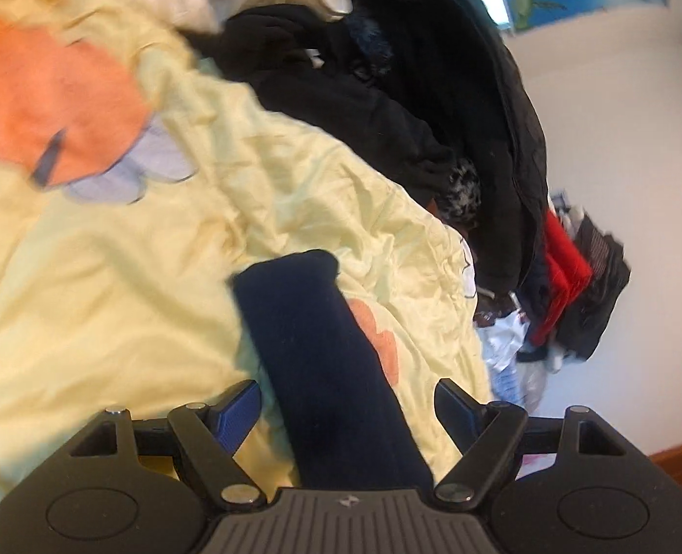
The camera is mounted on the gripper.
<question>How much farther off is the surface at <571, 249> than the bed at <109, 292>, in meters? Return JSON.</question>
<answer>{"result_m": 1.234}</answer>
<question>The surface at <371, 212>: more than 0.3 m from the lens or not? Return JSON.</question>
<answer>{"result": false}</answer>
<question>In three-dimensional space, how far apart are the bed at <109, 292> and the surface at <531, 287>, in meters? Return JSON.</question>
<answer>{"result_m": 1.520}</answer>
<question>What distance separates the surface at <224, 42> from the camera, in meters? Return JSON.</question>
<answer>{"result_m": 0.179}</answer>
<question>I'm wondering how far the surface at <224, 42> is from the surface at <177, 236>. Use meters. Return JSON.</question>
<answer>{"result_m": 0.139}</answer>
<question>How far away from the viewer does the surface at <177, 236> sit, in meters? Return JSON.</question>
<answer>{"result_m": 0.124}</answer>
